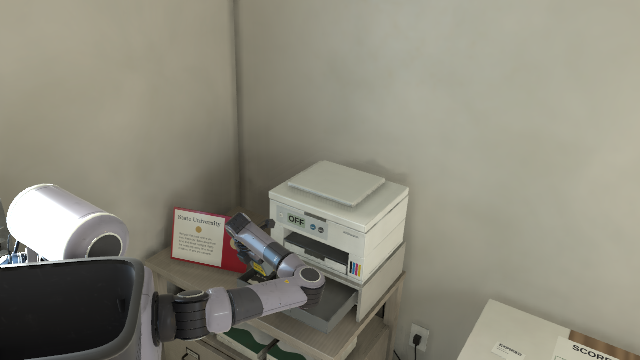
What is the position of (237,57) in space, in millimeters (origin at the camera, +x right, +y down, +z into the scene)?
(-331, -492, 2003)

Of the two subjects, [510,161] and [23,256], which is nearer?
[23,256]

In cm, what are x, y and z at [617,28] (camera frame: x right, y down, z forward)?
(75.9, -38.7, 127.2)

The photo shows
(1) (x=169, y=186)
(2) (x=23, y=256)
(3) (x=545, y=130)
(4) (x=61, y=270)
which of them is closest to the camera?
(4) (x=61, y=270)

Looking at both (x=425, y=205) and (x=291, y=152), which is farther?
(x=291, y=152)

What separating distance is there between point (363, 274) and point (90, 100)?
3.251 ft

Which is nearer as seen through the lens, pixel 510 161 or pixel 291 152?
pixel 510 161

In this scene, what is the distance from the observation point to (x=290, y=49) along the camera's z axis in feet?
6.06

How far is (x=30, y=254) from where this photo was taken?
1271 millimetres

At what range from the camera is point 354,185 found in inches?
64.39

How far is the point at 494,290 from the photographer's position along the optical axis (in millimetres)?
1737

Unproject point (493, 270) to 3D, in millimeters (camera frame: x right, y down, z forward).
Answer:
(596, 311, 1712)

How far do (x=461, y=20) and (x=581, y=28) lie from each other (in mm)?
323

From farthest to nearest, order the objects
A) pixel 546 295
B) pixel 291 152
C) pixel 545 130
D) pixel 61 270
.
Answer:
pixel 291 152 > pixel 546 295 > pixel 545 130 > pixel 61 270

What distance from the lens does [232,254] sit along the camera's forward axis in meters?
1.80

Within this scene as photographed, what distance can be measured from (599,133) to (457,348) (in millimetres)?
974

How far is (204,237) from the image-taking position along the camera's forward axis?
5.954 feet

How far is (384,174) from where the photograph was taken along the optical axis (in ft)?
5.96

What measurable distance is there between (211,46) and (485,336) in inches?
54.85

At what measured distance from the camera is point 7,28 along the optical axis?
1.27 meters

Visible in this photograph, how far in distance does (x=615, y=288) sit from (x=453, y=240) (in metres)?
0.50

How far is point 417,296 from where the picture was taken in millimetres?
1932

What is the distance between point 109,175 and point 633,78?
1.57 meters
